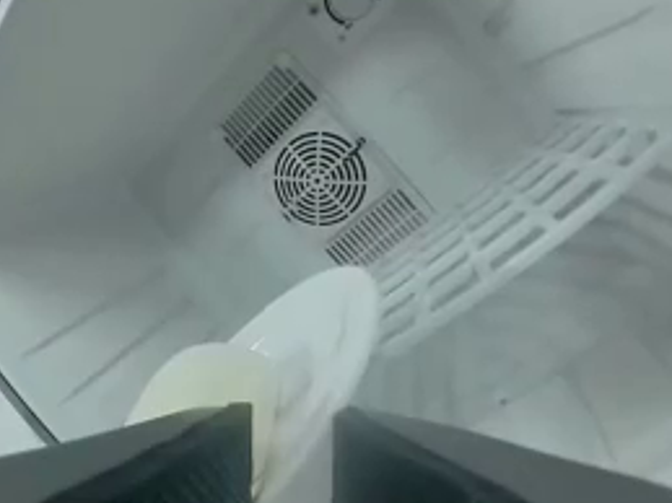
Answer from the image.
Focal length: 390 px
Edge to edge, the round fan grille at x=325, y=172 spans 0.080 m.
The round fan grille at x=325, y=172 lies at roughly 0.324 m from the camera.
